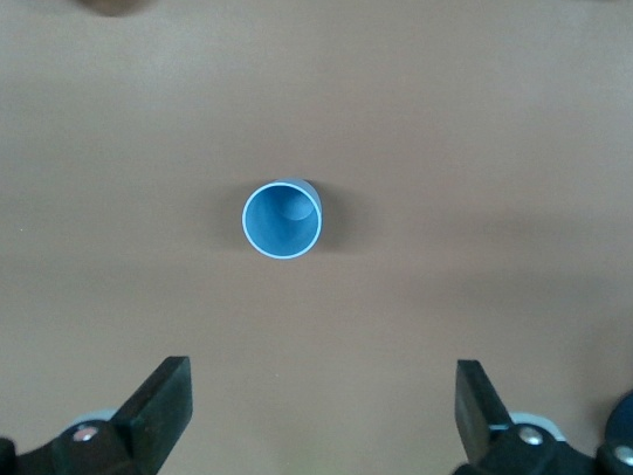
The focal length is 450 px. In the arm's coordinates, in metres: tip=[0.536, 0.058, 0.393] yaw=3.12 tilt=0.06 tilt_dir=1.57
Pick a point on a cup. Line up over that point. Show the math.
Cup: pixel (282, 213)
Where the gripper would land: (344, 197)
Error right in the picture ≈ -0.076 m
Error up in the picture ≈ -0.018 m
Picture right, in the arm's axes = (cos(yaw), sin(yaw)) = (cos(3.12), sin(3.12)) = (-1.000, 0.022)
Picture up, in the arm's axes = (-sin(yaw), cos(yaw)) = (-0.022, -1.000)
Move = error right × picture right + error up × picture up = -0.076 × (-1.000, 0.022) + (-0.018) × (-0.022, -1.000) = (0.076, 0.016) m
New position = tip + move = (0.536, 0.058) + (0.076, 0.016) = (0.612, 0.074) m
Length of the move = √(0.076² + 0.016²) = 0.078 m
Already lined up (within 0.02 m)? 0.078 ≥ 0.02, so no
